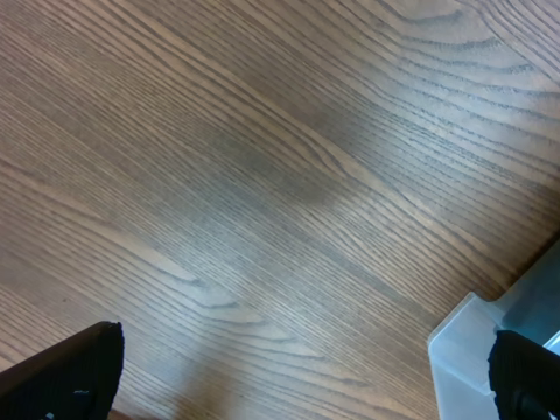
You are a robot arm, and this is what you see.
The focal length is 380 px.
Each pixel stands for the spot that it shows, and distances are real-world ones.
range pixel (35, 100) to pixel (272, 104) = 191 millimeters
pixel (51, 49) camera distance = 298 millimeters
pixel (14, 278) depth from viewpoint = 369 millimeters
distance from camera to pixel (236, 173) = 305 millimeters
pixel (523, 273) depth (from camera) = 293 millimeters
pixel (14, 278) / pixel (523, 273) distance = 452 millimeters
